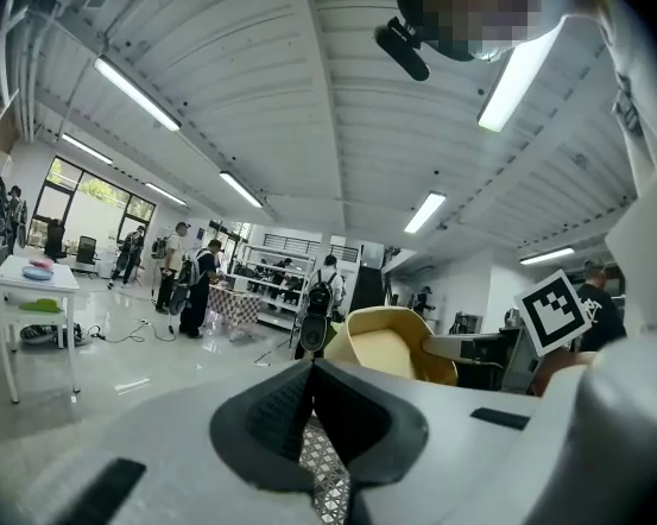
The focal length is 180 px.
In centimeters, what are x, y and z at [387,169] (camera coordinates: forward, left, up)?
(227.4, -82.1, 126.8)

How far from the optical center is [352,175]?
257.7 centimetres

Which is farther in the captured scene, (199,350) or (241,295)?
(241,295)

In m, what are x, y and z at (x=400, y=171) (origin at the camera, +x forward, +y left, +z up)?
(2.263, -1.001, 1.240)

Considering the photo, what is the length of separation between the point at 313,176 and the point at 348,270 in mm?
4411

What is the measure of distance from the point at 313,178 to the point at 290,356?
297.2 centimetres

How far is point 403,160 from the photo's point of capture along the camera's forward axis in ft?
6.735

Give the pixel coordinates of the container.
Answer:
(391, 343)

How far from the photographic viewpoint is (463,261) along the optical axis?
414.1 centimetres

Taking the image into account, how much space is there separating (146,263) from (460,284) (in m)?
8.942

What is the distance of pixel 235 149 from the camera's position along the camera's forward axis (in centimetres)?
229.9

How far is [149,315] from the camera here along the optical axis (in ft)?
6.972

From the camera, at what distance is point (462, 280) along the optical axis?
405.2 cm

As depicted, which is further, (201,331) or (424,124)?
(201,331)

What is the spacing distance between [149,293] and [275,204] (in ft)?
12.871

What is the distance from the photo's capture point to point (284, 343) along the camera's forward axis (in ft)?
10.068

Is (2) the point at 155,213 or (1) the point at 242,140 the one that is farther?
(2) the point at 155,213

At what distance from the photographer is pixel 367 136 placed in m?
1.804
